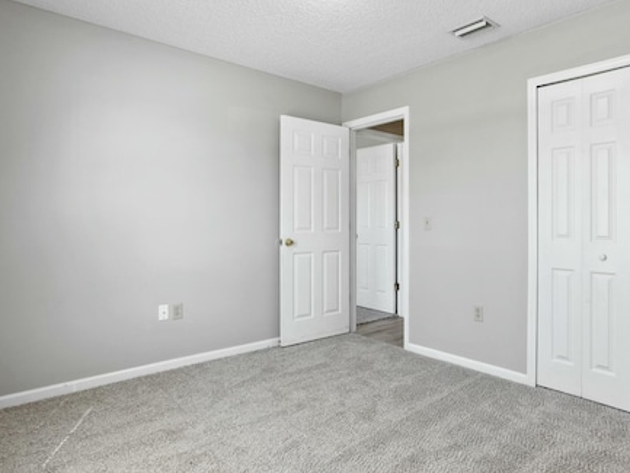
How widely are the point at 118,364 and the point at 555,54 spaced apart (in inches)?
144

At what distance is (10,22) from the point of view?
289 cm

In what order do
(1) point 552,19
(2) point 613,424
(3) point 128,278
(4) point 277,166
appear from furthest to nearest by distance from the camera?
(4) point 277,166, (3) point 128,278, (1) point 552,19, (2) point 613,424

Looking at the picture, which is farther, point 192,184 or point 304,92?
point 304,92

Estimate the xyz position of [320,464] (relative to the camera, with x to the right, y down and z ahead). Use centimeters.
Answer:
(4, 106, 203)

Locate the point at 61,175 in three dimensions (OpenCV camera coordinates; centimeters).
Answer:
(-160, -39, 305)

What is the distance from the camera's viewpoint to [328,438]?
2.27 m

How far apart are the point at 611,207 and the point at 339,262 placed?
246cm

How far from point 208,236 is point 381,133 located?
281cm

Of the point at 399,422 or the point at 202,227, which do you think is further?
the point at 202,227

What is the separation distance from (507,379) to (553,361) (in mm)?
374

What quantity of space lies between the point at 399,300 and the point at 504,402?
2738 mm

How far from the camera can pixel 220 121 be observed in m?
3.72

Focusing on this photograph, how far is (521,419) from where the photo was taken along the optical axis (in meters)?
2.37

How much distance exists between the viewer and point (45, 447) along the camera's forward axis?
91.8 inches

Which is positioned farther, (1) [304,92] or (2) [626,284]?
(1) [304,92]

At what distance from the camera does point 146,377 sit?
3.31 m

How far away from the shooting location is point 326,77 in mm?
4049

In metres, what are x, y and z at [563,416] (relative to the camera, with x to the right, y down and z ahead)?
(1.44, 1.05, 2.37)

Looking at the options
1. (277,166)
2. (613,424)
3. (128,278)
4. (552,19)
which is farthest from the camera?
(277,166)

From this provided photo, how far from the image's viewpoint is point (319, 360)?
3.58 meters

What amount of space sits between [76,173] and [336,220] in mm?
2169

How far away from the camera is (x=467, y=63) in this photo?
3285 mm
